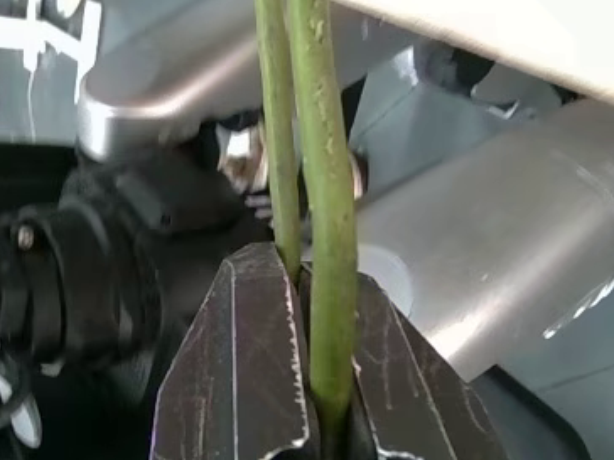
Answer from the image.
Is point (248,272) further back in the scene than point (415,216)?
Nope

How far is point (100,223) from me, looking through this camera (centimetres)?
27.2 cm

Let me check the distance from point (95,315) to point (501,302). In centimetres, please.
17.0 cm

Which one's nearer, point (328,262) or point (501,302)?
Point (328,262)

